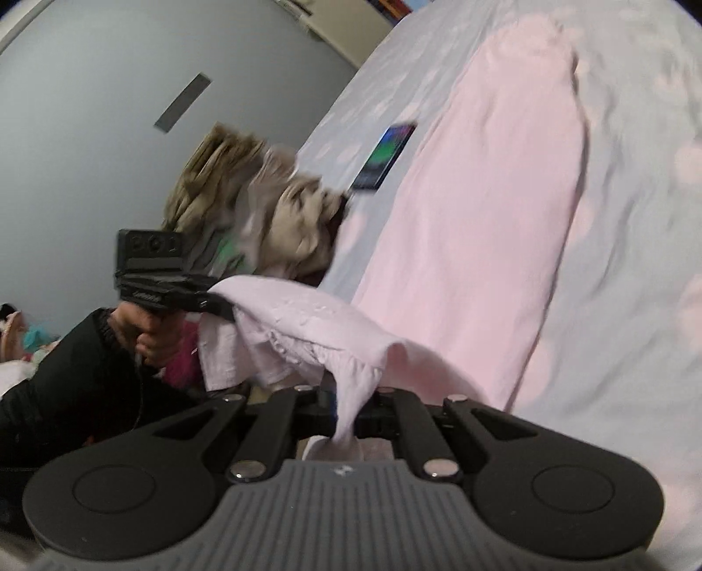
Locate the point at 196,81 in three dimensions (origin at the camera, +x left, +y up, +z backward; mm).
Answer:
(840, 1200, -1406)

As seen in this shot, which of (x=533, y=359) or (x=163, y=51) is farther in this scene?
(x=163, y=51)

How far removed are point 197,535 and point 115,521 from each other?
1.5 centimetres

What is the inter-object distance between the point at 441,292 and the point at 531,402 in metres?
0.115

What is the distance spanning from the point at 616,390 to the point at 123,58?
220.7 centimetres

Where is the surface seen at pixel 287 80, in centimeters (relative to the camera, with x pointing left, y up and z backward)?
(36.5, 133.5, -169.0)

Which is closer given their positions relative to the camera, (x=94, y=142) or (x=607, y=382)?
(x=607, y=382)

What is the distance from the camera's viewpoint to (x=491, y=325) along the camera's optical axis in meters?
0.220

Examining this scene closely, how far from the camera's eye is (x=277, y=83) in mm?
1661

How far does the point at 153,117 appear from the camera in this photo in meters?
1.330

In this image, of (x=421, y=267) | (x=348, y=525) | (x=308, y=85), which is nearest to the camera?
(x=348, y=525)

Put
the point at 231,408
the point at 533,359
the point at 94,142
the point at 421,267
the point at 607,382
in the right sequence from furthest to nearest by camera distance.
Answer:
the point at 94,142 > the point at 421,267 > the point at 533,359 > the point at 607,382 > the point at 231,408

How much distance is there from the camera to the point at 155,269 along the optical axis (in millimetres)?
348

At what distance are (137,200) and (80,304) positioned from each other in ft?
2.044

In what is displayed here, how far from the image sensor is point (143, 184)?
138.1 centimetres

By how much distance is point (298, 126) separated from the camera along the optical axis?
1786 mm

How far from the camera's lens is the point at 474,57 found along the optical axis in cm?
38.1

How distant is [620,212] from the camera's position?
177 millimetres

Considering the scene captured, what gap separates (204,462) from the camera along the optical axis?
0.056 meters

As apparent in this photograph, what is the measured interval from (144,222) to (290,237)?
141.6 cm

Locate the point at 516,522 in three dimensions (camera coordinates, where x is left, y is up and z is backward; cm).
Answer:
(-2.8, -3.7, -3.9)

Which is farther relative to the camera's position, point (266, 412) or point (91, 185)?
point (91, 185)

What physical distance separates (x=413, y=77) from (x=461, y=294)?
492 mm
